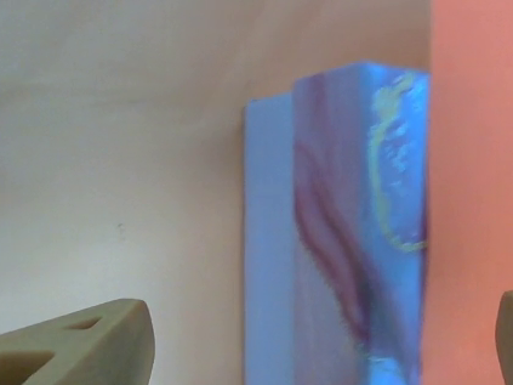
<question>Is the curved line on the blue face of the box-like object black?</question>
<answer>No, it's yellowish.</answer>
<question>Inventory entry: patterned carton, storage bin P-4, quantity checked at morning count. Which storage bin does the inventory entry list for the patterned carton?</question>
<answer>The entry lists storage bin P-4.</answer>
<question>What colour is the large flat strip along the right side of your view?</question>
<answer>Orange-red.</answer>
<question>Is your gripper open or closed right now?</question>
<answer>It is open, with the fingers wide apart at the two sides of the view.</answer>
